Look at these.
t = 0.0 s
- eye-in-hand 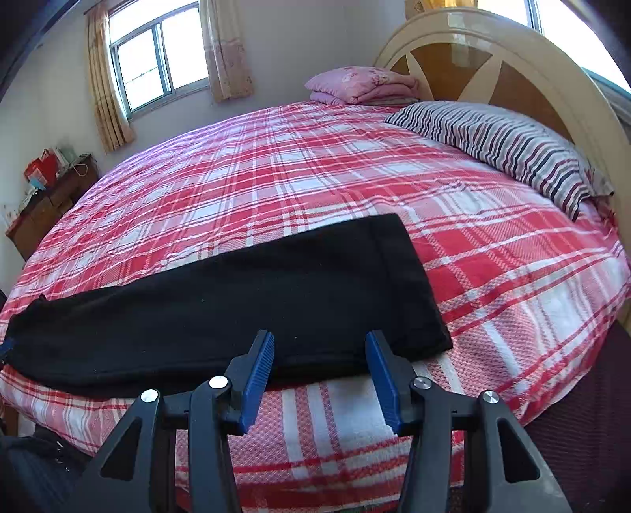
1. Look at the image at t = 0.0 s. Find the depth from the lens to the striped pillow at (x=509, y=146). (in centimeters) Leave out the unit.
30.8
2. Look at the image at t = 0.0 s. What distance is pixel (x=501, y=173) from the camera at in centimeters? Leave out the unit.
33.3
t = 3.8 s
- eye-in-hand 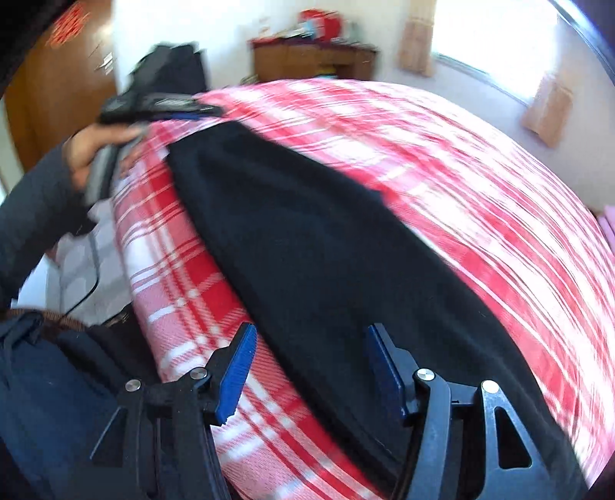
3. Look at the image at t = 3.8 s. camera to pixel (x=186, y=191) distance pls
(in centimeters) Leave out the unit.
23.7
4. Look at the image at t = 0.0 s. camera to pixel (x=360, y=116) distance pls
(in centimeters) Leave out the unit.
70.2
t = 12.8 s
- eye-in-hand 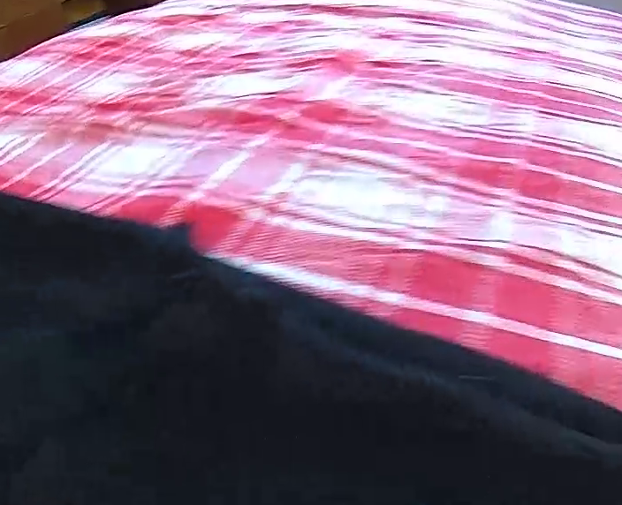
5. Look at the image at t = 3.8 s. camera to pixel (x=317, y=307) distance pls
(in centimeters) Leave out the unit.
16.7
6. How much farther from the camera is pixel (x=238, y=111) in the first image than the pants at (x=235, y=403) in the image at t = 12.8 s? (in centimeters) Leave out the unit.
162.0
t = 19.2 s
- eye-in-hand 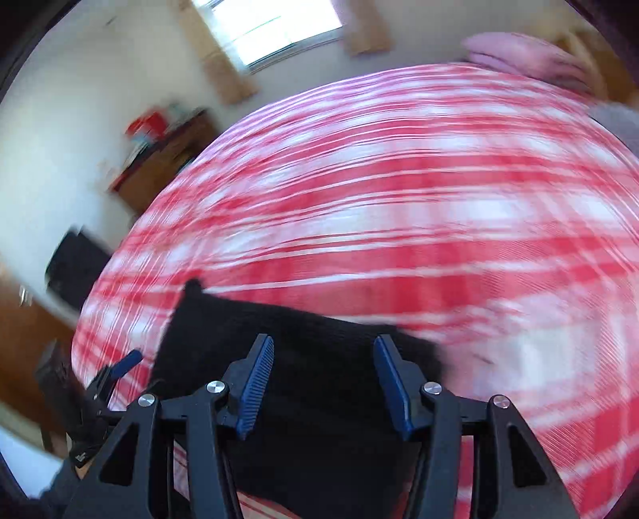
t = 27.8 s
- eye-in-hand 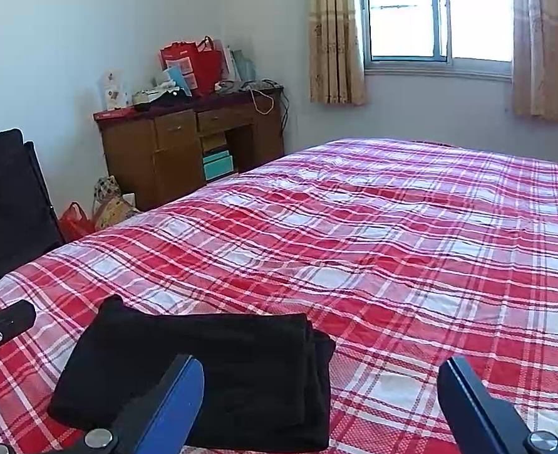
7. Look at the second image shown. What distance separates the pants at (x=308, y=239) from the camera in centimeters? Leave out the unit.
20.1
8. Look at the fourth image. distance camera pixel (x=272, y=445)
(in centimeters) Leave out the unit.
14.5
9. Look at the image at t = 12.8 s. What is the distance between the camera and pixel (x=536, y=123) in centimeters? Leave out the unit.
40.8
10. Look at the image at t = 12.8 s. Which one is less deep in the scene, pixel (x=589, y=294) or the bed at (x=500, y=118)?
pixel (x=589, y=294)
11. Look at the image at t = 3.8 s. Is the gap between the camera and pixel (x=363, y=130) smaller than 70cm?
Yep
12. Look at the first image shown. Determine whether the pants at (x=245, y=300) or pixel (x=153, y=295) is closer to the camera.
pants at (x=245, y=300)
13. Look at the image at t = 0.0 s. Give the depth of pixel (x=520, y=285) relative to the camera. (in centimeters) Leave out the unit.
12.9
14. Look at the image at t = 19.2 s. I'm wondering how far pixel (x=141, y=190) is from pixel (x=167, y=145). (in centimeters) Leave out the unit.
48.2
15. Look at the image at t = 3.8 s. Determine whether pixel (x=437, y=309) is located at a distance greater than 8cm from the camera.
Yep
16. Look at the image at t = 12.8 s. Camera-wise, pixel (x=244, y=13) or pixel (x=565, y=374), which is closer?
pixel (x=565, y=374)
